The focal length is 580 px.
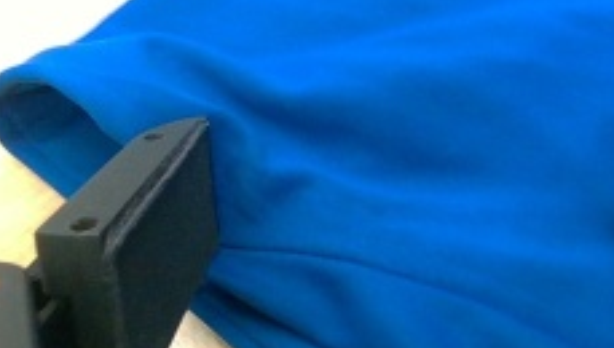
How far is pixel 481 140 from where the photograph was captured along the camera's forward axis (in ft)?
0.387

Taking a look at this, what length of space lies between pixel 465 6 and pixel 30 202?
106mm

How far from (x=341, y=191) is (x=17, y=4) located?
110 millimetres

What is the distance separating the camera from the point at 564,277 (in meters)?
0.096

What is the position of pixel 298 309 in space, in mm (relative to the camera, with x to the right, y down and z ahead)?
(-1, 22, 101)

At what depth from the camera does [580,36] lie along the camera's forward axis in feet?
0.421

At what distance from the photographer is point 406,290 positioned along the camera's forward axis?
9.8 centimetres

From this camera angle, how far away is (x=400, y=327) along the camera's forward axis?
9.5 cm

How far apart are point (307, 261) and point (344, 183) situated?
0.064 feet

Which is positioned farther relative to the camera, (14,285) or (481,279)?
(481,279)

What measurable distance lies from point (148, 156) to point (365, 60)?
5.9 cm

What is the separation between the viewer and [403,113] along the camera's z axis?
0.392 feet

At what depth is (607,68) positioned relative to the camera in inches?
4.86

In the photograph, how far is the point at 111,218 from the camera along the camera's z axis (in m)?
0.072

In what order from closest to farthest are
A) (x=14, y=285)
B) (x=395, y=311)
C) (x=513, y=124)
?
(x=14, y=285), (x=395, y=311), (x=513, y=124)

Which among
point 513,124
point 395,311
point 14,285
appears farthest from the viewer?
point 513,124

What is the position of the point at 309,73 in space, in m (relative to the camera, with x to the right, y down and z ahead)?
(0.001, -0.022, 0.125)

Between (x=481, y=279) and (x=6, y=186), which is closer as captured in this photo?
(x=481, y=279)

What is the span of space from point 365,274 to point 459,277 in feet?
0.052

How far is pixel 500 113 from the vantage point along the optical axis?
11.9cm

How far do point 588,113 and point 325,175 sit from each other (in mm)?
58

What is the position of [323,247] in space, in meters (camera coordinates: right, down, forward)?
(0.003, 0.013, 0.105)

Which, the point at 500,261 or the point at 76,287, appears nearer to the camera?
the point at 76,287
